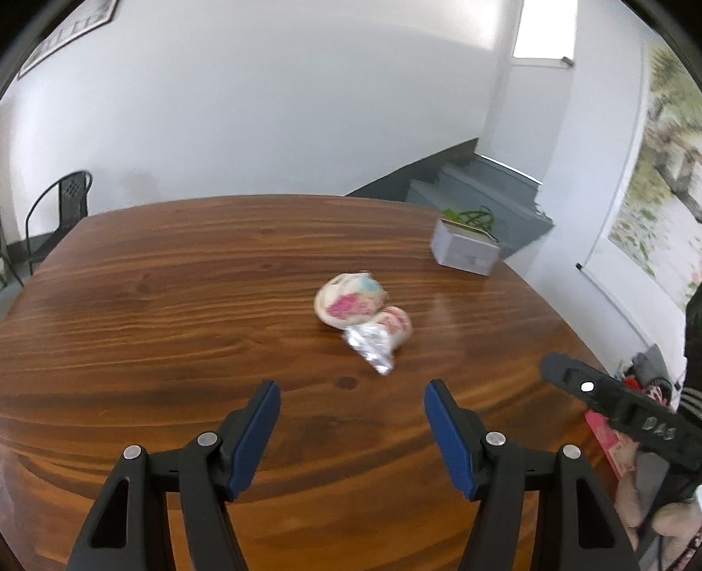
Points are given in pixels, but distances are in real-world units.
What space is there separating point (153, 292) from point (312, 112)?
157.7 centimetres

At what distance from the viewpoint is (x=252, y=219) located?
0.468 m

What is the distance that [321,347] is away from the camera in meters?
0.259

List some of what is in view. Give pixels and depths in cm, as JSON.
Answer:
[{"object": "round printed pouch", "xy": [348, 302], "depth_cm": 26.1}, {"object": "wooden desk", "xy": [168, 311], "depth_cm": 25.5}]

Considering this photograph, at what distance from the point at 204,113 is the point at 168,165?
40.8cm

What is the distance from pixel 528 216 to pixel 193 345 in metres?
1.444

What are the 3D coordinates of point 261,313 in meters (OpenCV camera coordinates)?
(-0.095, 0.029, 0.280)

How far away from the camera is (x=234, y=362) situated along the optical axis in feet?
0.731

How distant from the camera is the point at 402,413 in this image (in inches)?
8.30

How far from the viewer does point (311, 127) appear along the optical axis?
150.3 centimetres

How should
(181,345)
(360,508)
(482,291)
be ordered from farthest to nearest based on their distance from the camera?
(482,291) > (181,345) > (360,508)

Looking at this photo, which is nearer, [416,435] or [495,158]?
[416,435]

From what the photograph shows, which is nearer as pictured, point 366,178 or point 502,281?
point 502,281

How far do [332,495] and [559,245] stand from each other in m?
1.527

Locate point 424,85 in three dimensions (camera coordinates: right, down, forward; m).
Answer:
(0.478, -1.339, 1.434)

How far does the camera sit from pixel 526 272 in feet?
4.420

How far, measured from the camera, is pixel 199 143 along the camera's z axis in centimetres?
135.8

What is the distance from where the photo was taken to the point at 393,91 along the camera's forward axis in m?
1.443
